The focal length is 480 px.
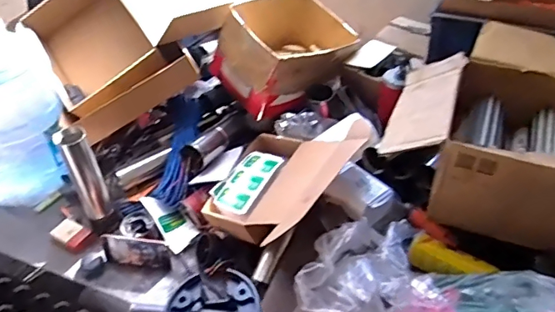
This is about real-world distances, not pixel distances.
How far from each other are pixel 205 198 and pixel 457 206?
1.870ft

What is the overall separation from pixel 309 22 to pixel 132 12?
0.51 meters

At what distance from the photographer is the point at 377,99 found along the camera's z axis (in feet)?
4.17

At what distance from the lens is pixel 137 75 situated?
49.44 inches

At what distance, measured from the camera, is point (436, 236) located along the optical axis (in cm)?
98.4

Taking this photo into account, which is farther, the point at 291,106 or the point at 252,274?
the point at 291,106

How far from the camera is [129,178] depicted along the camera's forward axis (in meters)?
1.27

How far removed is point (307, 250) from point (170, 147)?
0.49 metres

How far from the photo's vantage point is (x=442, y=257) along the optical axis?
90.3 cm

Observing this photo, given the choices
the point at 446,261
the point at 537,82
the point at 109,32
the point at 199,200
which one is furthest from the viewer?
the point at 109,32

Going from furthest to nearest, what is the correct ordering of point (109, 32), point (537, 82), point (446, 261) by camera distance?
point (109, 32)
point (537, 82)
point (446, 261)

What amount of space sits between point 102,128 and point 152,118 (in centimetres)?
19.4

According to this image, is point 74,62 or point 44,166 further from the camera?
point 74,62

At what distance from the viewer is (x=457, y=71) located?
0.96m

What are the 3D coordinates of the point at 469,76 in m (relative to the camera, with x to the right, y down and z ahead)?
(0.437, -0.181, 1.092)

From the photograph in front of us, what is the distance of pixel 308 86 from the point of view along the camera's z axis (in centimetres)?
122.0

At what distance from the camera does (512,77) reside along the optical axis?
1.03m

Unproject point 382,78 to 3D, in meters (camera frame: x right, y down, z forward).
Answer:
(0.259, -0.189, 1.180)

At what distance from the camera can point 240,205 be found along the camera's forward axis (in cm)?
108.2

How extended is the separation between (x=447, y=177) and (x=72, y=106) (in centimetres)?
98.2

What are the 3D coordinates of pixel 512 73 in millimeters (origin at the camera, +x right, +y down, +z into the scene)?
(501, -175, 1024)

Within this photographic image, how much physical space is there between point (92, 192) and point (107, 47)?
0.50 metres

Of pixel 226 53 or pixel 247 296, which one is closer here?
pixel 247 296
